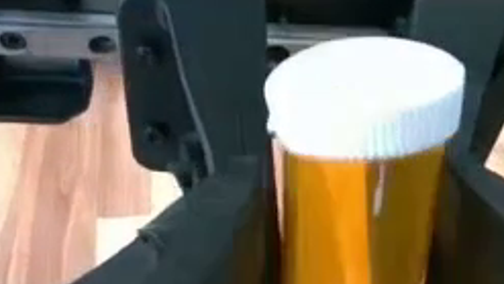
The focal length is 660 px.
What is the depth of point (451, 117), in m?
0.095
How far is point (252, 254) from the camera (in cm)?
8.6
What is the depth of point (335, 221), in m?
0.091
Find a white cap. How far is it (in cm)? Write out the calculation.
Location: (364, 95)
Opposite edges: (266, 98), (462, 98)
Apparent size = 462 - 266 = 196 px
Actual size ≈ 2.8 cm
Depth = focal length · actual size / apparent size = 660 · 2.8 / 196 = 9.4 cm
